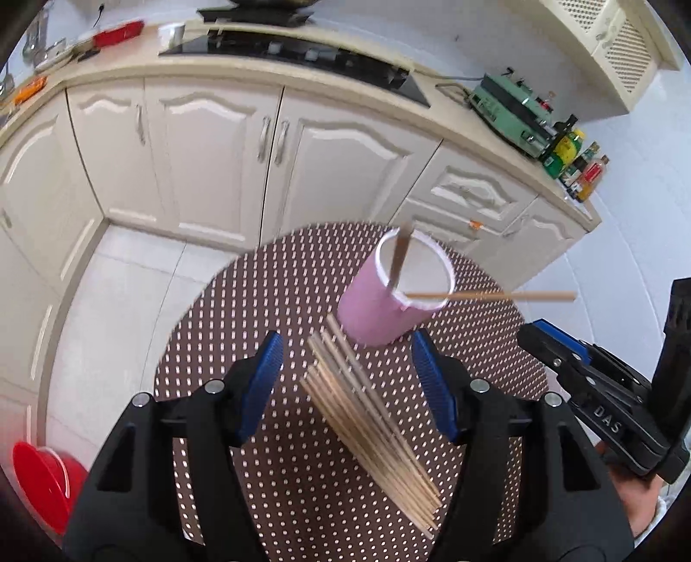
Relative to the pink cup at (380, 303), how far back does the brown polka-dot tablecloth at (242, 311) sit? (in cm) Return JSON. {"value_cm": 4.1}
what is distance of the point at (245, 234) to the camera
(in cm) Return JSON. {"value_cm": 91.3}
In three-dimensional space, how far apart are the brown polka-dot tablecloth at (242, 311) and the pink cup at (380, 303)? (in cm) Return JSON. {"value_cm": 14.2}
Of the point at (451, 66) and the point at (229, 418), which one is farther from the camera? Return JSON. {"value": "point at (451, 66)"}
